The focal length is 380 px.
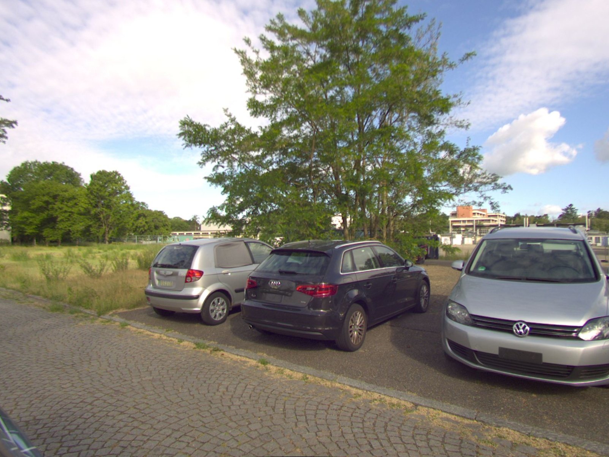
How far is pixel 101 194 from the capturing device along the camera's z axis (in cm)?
5413

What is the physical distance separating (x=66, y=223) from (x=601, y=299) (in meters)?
69.9

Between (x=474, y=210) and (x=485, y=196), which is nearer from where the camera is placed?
(x=474, y=210)

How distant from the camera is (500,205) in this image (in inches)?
599

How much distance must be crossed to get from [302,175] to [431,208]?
16.3 feet

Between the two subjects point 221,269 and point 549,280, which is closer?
point 549,280

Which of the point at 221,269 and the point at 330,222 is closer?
the point at 221,269

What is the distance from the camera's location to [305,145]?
1071 centimetres

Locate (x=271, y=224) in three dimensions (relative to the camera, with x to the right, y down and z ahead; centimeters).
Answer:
(-93, -10, 1064)

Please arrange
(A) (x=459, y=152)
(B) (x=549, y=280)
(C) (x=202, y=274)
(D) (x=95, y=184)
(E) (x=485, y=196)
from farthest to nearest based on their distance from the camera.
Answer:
(D) (x=95, y=184), (A) (x=459, y=152), (E) (x=485, y=196), (C) (x=202, y=274), (B) (x=549, y=280)

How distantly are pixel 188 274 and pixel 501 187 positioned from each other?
12.0 m

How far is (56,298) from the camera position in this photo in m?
9.34

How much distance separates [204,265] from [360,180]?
626 centimetres

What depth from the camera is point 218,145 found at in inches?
452

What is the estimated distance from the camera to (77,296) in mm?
8771

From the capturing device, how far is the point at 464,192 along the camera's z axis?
17053 mm

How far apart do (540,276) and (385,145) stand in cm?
802

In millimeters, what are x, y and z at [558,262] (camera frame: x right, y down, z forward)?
(3542, 465, 5349)

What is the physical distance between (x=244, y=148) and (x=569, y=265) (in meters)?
8.91

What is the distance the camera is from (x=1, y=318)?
7.33 metres

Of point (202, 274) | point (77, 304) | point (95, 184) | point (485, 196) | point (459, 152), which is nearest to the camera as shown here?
point (202, 274)

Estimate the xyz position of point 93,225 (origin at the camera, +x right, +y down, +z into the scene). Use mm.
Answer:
(-30585, -429, 54353)

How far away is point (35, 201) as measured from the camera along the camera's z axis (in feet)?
203
